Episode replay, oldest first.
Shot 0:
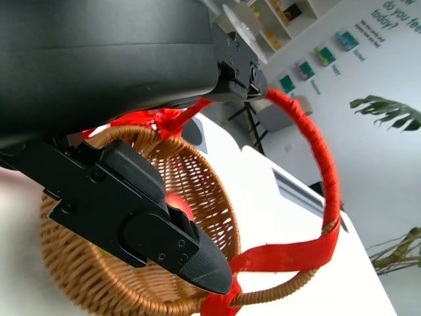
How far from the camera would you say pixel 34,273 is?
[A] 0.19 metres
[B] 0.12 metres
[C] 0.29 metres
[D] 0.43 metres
[A] 0.19 metres
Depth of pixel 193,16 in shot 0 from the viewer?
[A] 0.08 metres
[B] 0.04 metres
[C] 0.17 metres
[A] 0.08 metres
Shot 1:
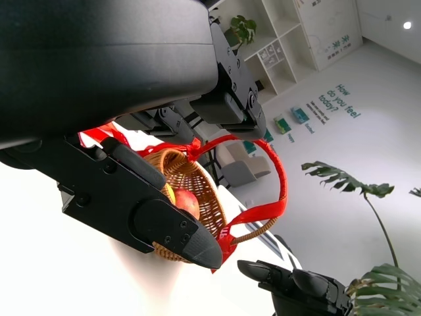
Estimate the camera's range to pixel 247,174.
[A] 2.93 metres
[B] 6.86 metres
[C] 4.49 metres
[A] 2.93 metres
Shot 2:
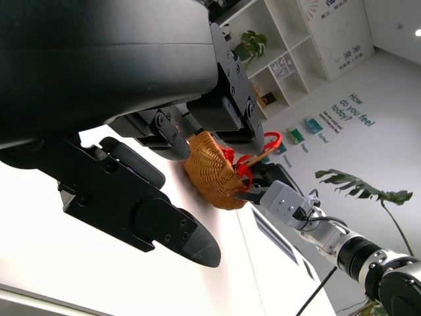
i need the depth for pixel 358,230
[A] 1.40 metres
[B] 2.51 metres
[B] 2.51 metres
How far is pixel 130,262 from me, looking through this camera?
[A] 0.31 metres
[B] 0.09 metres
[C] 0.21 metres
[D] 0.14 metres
[A] 0.31 metres
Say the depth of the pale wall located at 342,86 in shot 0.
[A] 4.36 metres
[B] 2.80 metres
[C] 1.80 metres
[B] 2.80 metres
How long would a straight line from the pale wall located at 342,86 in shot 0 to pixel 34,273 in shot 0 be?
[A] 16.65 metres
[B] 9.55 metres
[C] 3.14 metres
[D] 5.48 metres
[C] 3.14 metres
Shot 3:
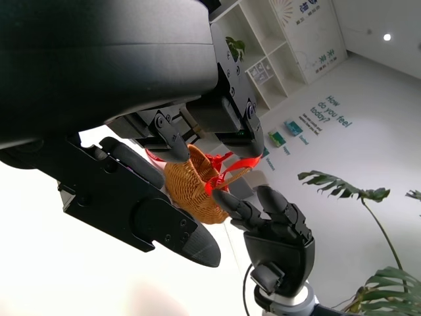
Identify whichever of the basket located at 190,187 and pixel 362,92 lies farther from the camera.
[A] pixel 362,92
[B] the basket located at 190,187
[A] pixel 362,92
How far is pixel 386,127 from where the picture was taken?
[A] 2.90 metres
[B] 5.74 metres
[A] 2.90 metres
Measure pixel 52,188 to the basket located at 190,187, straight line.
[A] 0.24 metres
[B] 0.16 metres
[A] 0.24 metres
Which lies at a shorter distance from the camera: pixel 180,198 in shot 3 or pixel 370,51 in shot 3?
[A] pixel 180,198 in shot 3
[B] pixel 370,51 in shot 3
[A] pixel 180,198 in shot 3
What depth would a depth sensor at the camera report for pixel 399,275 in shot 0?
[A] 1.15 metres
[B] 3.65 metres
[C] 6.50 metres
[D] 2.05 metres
[D] 2.05 metres
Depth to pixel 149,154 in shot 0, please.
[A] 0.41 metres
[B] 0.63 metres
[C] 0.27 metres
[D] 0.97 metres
[C] 0.27 metres
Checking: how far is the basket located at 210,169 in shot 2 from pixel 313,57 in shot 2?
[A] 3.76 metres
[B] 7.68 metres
[A] 3.76 metres
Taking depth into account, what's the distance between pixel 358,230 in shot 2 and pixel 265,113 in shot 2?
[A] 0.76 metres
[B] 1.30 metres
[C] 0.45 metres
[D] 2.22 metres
[D] 2.22 metres
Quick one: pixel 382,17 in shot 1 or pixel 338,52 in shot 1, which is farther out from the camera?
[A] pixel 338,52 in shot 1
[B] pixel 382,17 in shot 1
[A] pixel 338,52 in shot 1
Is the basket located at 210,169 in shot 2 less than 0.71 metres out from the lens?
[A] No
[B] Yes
[B] Yes
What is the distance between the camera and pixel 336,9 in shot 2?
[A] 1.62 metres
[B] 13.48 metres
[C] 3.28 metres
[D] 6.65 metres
[C] 3.28 metres
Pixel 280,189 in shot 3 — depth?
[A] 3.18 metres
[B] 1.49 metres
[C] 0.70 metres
[A] 3.18 metres
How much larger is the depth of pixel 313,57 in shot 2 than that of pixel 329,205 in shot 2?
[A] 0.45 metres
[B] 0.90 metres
[B] 0.90 metres
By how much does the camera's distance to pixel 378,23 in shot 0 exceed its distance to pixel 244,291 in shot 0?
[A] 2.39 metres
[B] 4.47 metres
[A] 2.39 metres
